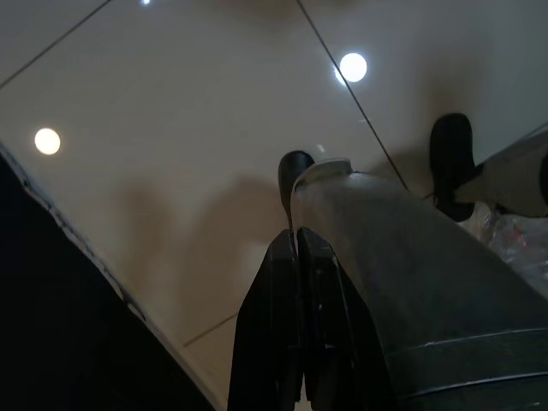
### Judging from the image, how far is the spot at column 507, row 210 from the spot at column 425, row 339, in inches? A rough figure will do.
approx. 17 inches

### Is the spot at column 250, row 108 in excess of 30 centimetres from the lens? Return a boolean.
true

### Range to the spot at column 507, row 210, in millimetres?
approx. 427 millimetres

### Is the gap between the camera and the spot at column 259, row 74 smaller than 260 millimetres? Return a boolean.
false

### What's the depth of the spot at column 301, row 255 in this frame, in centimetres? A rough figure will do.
approx. 9 centimetres

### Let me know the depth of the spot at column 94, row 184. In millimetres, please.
approx. 580 millimetres

